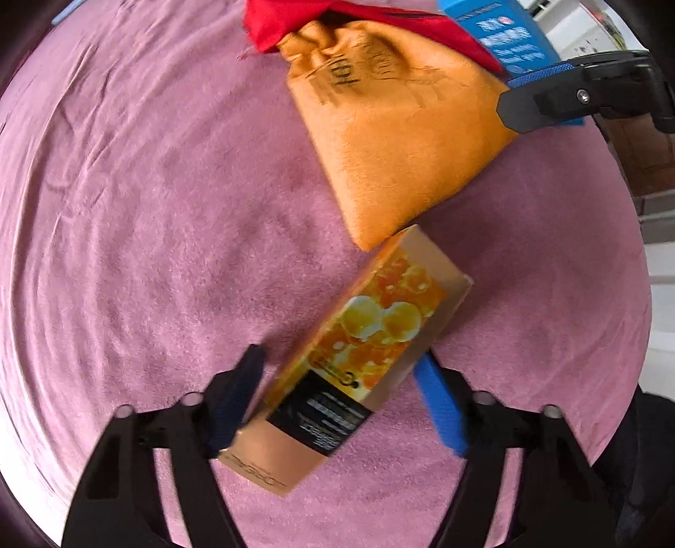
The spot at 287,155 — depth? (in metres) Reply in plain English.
In this image, the depth of the spot at 287,155 is roughly 0.114 metres.
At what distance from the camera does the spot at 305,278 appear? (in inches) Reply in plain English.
The distance from the camera to the spot at 305,278 is 4.5 inches.
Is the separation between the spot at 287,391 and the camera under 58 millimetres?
No.
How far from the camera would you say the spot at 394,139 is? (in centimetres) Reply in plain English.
The z-distance from the camera to the spot at 394,139 is 8.3 centimetres.
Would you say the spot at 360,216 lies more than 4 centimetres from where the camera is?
Yes.
